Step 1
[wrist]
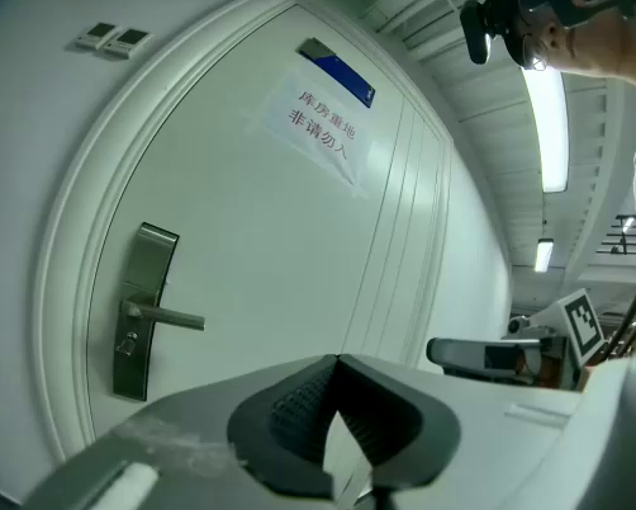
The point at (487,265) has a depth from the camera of 109.9 cm.
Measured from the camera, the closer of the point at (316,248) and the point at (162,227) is the point at (162,227).
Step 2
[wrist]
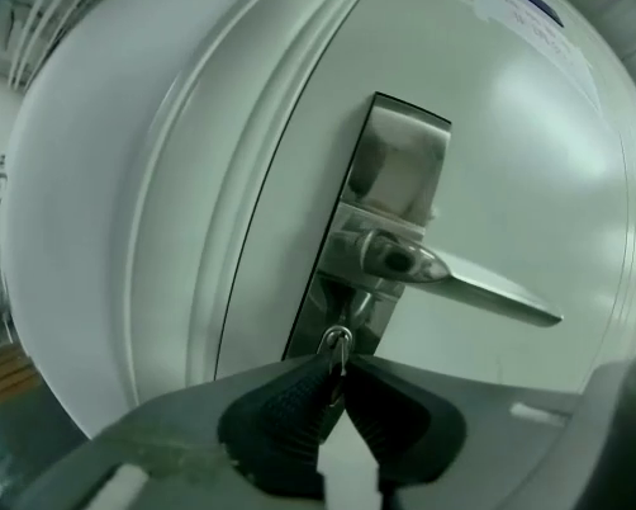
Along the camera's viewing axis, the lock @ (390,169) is 14.0 cm out.
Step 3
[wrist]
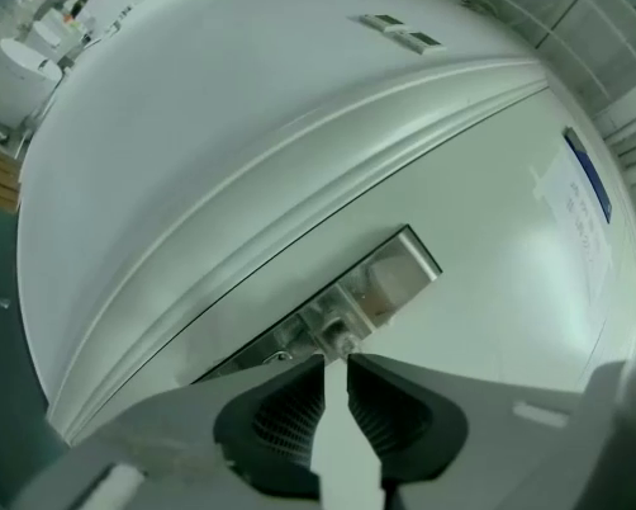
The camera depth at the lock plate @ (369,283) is 18.4 cm.
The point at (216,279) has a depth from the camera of 18.8 cm.
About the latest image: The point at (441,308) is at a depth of 18.8 cm.
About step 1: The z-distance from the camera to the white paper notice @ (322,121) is 45.0 cm.
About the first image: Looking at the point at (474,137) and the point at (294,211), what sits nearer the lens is the point at (294,211).
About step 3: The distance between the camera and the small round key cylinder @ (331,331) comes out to 18.1 cm.
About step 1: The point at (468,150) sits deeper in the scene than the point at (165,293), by 77.6 cm.
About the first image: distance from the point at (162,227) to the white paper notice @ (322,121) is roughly 45.1 cm
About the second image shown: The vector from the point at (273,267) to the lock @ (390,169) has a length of 12.0 cm.
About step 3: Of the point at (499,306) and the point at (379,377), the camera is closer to the point at (379,377).
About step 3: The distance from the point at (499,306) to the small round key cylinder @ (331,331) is 22.3 cm.
